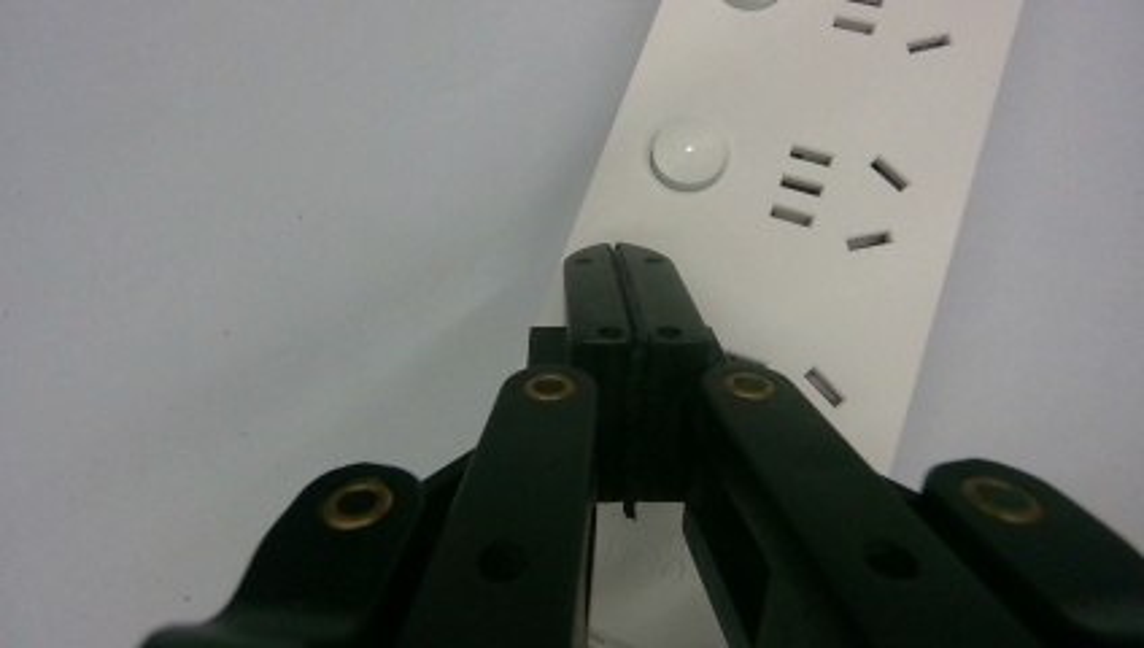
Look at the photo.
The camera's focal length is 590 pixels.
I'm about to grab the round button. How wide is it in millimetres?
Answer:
15 mm.
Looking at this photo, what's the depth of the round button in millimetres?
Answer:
120 mm.
